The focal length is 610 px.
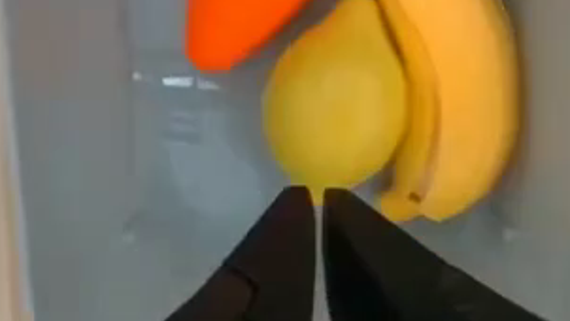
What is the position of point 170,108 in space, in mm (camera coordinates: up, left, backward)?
(17, 38, -202)

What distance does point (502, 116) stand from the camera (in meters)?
0.169

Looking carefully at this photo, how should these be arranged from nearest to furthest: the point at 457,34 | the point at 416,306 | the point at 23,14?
the point at 416,306 < the point at 457,34 < the point at 23,14

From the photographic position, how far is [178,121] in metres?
0.203

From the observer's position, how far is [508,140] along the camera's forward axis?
0.173 m

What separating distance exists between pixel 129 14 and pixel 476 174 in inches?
4.65

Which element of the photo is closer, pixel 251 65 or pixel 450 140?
pixel 450 140

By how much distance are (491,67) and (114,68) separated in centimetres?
11.8

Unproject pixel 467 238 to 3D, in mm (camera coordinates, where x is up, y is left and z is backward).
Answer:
(-25, -58, -198)

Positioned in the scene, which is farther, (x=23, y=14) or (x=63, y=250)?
(x=63, y=250)

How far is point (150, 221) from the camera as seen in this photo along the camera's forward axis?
0.699 feet

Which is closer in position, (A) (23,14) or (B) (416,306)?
(B) (416,306)

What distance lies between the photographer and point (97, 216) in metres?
0.214

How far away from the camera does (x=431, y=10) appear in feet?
0.538

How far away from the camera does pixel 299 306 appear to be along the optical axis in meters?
0.067

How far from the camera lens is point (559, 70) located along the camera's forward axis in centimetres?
16.5

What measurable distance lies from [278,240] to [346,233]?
0.010 metres

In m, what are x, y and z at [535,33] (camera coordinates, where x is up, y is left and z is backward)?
(0.036, -0.070, -0.172)

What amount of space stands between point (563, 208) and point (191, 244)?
0.118 meters

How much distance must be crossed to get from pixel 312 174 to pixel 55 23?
10.0 centimetres

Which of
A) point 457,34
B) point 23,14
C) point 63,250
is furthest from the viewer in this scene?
point 63,250

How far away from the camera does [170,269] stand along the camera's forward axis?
0.217 metres

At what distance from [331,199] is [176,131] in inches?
4.39
